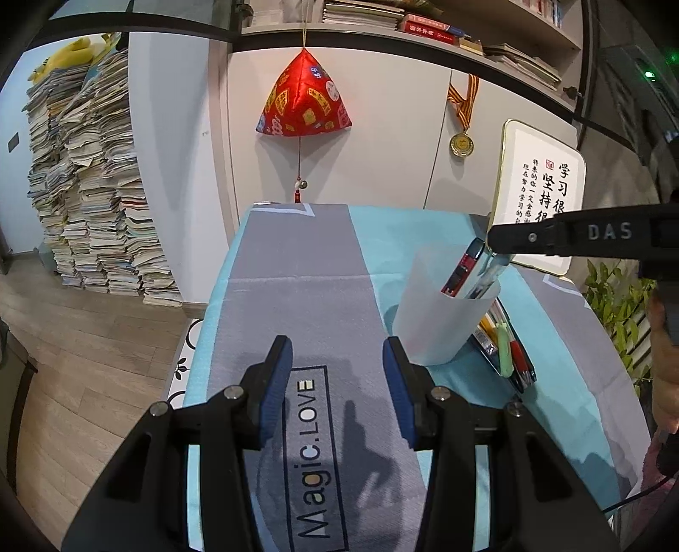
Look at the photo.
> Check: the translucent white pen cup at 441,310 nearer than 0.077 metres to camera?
No.
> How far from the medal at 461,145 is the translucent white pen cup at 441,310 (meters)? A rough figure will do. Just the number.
0.58
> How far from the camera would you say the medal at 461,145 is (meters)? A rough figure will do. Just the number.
0.56
